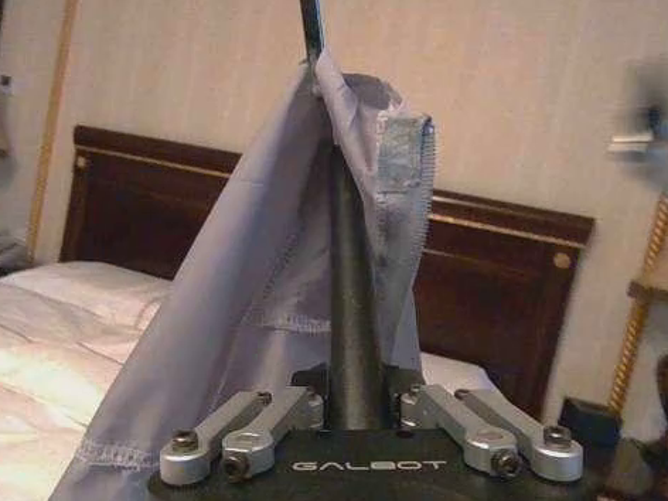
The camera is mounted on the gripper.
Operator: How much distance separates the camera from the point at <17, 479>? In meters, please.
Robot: About 0.76 metres
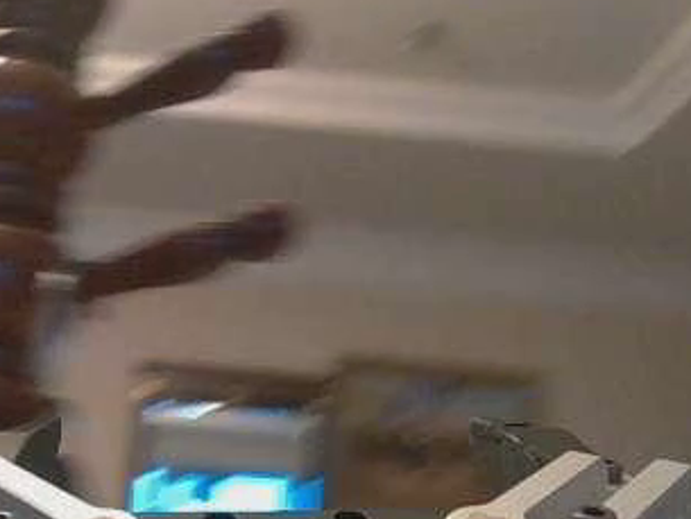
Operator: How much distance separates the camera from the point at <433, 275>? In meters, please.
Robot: About 3.37 metres
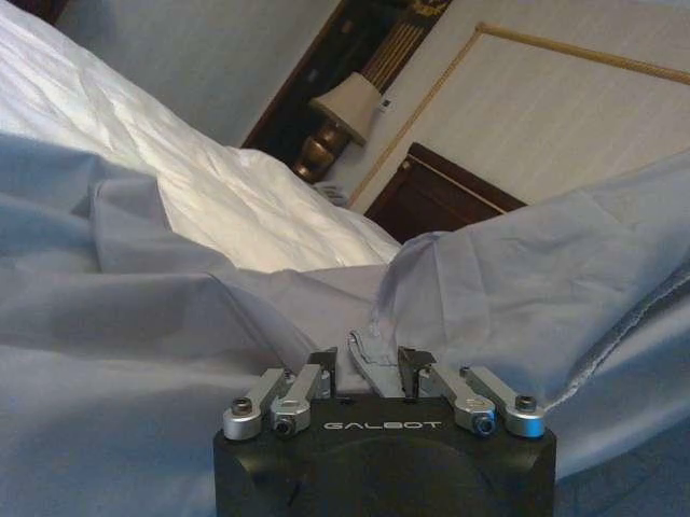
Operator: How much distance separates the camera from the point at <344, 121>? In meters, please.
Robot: About 2.54 metres
